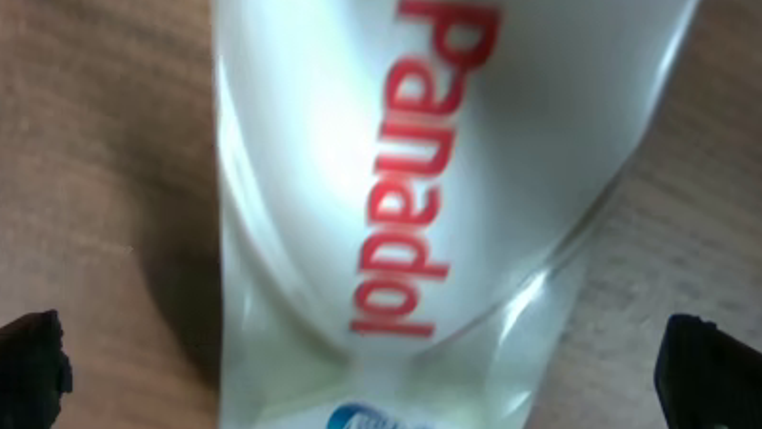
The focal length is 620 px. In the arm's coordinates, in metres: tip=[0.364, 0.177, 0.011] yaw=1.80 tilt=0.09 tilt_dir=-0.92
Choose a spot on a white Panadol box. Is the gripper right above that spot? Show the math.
White Panadol box: at (412, 164)
Where the gripper would land: (359, 344)
Offset right in the image ≈ 0.006 m
Offset up in the image ≈ 0.036 m
Image right, in the arm's axes = (cos(yaw), sin(yaw)) = (cos(1.80), sin(1.80)) = (-0.227, 0.974)
Image up, in the arm's axes = (-sin(yaw), cos(yaw)) = (-0.974, -0.227)
Move = offset right · image right + offset up · image up = 0.006 · (-0.227, 0.974) + 0.036 · (-0.974, -0.227) = (-0.036, -0.002) m
New position = tip + move = (0.364, 0.177) + (-0.036, -0.002) = (0.328, 0.175) m
Distance to move = √((-0.036)² + (-0.002)²) = 0.036 m
Lined up (within 0.02 m)? 0.036 ≥ 0.02, so no
